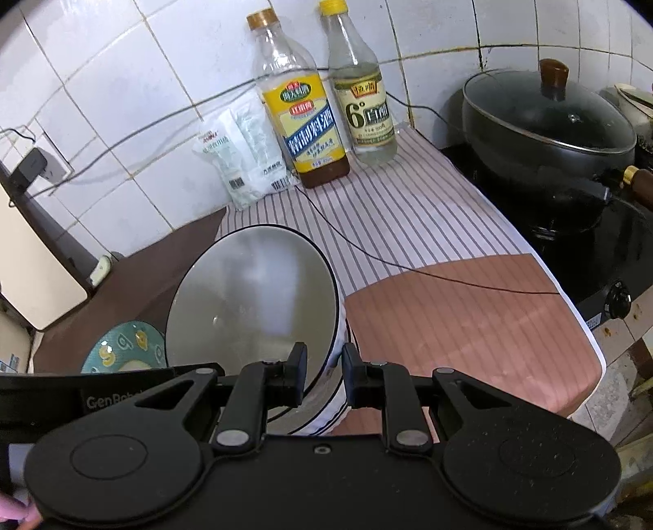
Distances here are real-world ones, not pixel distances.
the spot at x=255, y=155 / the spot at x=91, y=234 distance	0.35m.
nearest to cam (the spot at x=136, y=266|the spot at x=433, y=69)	The spot at x=433, y=69.
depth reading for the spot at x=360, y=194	0.39m.
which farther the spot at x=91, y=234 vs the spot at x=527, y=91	The spot at x=91, y=234.
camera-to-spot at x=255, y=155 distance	0.39m.
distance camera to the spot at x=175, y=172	0.41m.
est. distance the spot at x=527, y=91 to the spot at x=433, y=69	0.16m.
